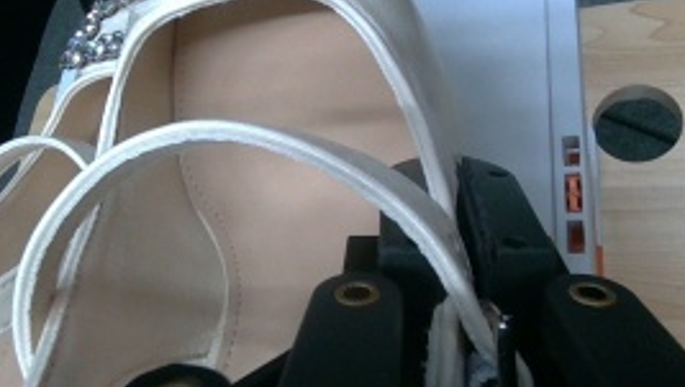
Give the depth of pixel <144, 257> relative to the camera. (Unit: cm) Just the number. 14.4
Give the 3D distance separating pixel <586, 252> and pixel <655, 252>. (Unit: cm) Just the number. 17.8
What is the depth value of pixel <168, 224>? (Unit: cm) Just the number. 15.0
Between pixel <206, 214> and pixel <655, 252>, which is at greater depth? pixel <655, 252>
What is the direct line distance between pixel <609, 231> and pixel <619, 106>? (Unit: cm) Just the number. 8.3
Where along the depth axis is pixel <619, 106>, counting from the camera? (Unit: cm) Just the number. 33.3
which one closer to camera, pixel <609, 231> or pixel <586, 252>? pixel <586, 252>
